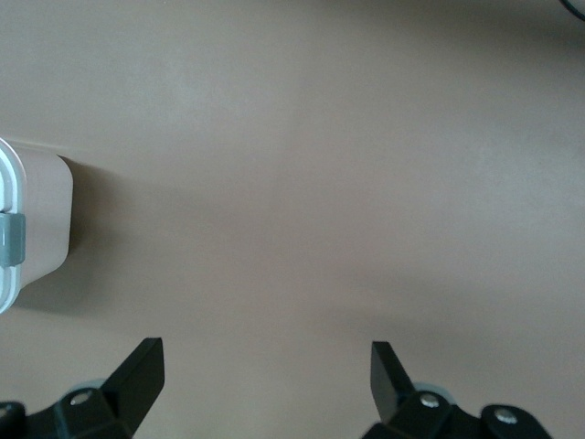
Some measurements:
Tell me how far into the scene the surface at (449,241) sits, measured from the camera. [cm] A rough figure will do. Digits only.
53

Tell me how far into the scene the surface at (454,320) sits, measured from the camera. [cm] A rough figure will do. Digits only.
54

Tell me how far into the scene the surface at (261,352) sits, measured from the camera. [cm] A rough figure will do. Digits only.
56

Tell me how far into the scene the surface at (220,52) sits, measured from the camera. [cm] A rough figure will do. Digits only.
50

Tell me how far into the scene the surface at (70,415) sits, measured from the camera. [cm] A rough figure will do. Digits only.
10

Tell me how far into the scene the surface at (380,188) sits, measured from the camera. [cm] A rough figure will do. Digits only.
52

